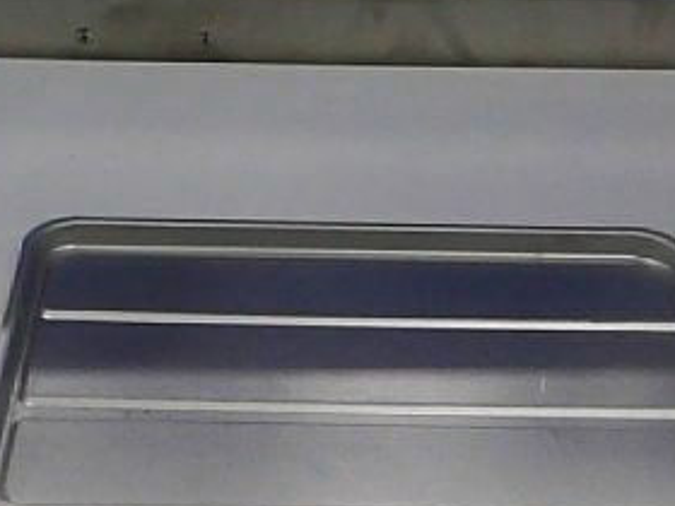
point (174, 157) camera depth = 488 mm
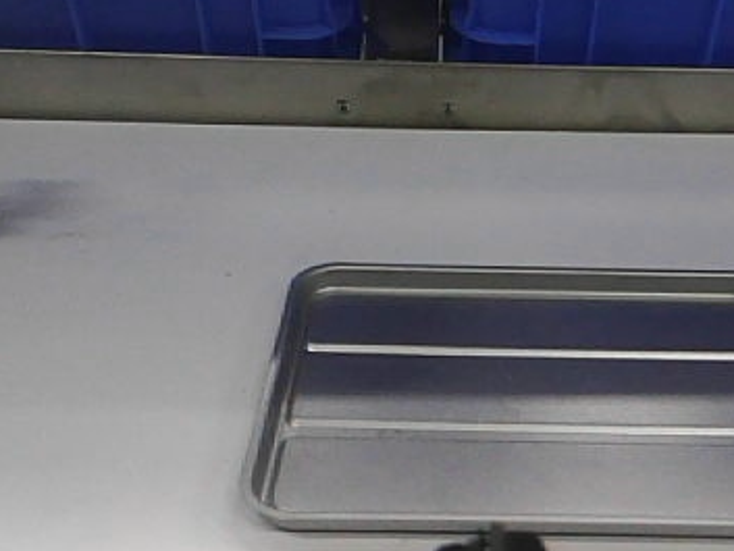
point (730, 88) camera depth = 547 mm
